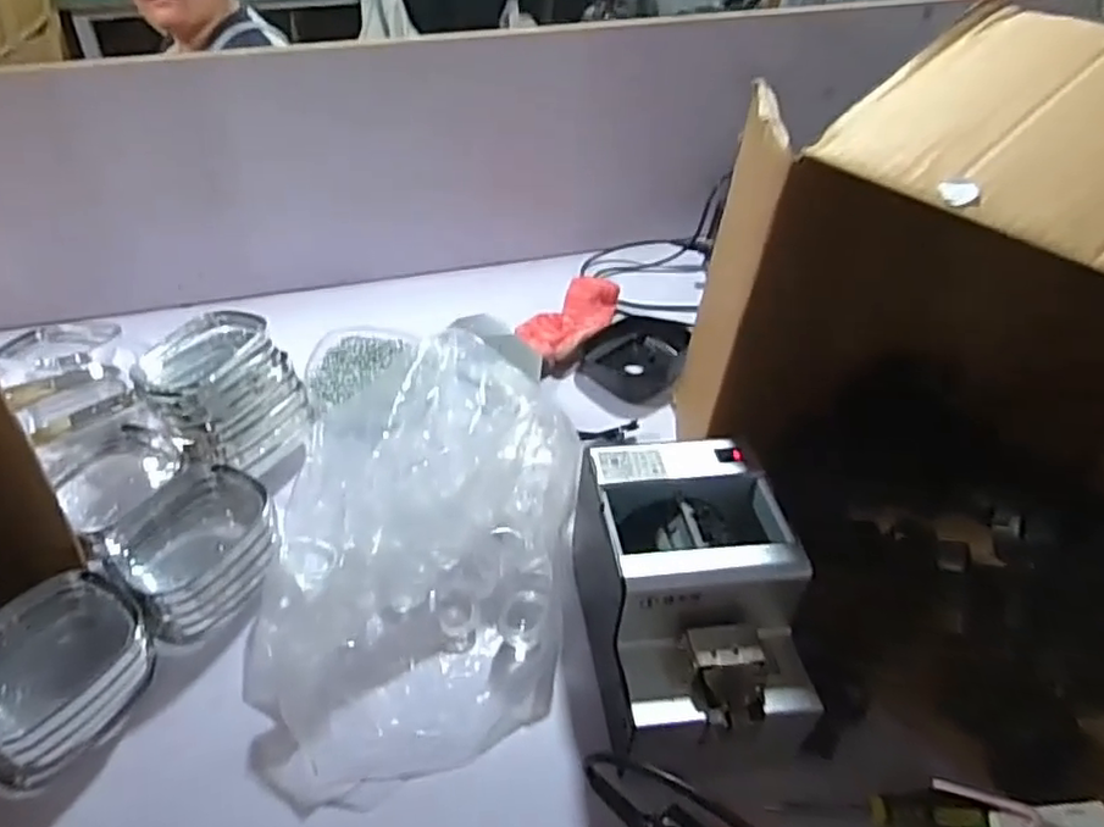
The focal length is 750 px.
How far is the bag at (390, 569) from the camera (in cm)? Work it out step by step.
Edges: (451, 327), (371, 800)
Real size ≈ 39.6 cm
Size in the image = sqrt((451 - 371)^2 + (800 - 327)^2) = 480 px
Depth = focal length * real size / size in the image = 750 * 39.6 / 480 = 61.9 cm
